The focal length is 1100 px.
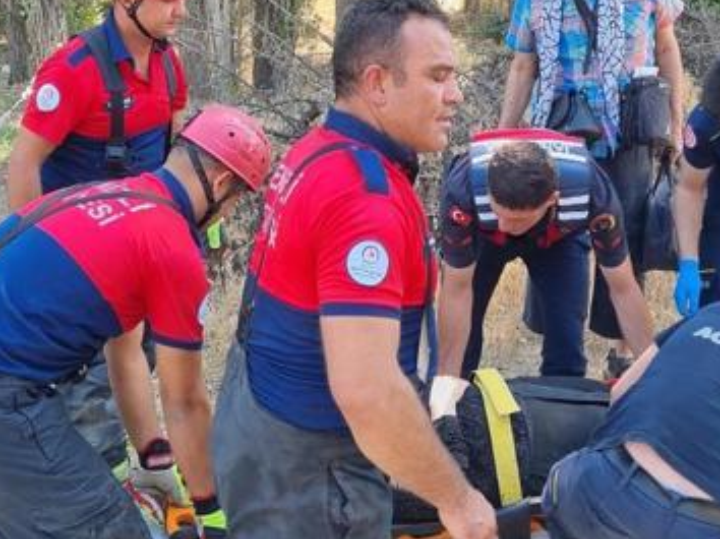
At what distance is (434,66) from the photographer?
207 cm

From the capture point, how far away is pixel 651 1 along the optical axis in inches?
162

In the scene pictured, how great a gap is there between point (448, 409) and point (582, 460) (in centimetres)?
57

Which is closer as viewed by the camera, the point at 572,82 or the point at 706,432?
the point at 706,432

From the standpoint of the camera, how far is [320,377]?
218 centimetres

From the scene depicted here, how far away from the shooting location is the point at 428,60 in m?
2.07

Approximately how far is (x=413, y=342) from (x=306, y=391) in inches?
10.6

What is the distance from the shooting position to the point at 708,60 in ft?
27.4

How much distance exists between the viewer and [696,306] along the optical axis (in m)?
3.99

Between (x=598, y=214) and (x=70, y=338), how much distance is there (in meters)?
1.74

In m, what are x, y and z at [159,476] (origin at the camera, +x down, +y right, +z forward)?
(0.59, -0.57, 3.29)

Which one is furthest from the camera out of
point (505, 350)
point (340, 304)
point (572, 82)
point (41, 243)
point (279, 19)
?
point (279, 19)

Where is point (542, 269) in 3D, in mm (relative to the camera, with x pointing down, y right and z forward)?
(-1, 643, 3872)

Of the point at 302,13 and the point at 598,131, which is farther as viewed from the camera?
the point at 302,13

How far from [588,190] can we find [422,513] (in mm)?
1166

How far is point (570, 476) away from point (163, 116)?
1.95m

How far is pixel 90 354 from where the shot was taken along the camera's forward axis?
2700mm

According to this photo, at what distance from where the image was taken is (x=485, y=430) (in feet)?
9.91

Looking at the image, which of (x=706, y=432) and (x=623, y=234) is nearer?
(x=706, y=432)

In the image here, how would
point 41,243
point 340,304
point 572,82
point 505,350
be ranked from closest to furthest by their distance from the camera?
point 340,304 → point 41,243 → point 572,82 → point 505,350

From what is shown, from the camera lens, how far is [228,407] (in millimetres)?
2379

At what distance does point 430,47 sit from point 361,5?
0.61ft

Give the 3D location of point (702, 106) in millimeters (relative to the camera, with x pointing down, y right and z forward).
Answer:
(-533, 1129, 3533)
